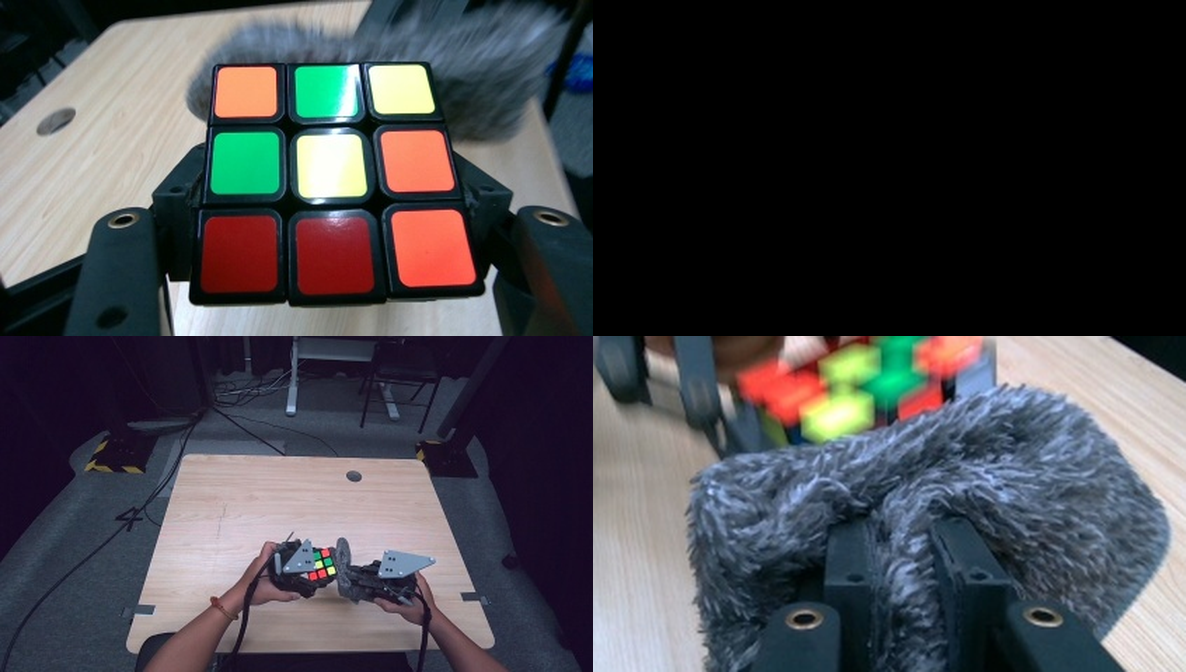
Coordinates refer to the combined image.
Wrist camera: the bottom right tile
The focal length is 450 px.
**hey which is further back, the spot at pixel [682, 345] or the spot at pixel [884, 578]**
spot at pixel [682, 345]

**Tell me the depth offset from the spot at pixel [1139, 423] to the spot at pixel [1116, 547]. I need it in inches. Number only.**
-12.7

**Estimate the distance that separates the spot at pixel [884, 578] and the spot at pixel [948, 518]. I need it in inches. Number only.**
0.8

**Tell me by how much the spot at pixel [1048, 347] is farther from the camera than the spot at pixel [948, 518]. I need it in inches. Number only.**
16.6

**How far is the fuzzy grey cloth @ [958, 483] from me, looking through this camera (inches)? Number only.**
3.8

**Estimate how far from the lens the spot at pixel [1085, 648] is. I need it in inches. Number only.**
2.6

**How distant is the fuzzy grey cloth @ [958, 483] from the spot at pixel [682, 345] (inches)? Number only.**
3.2

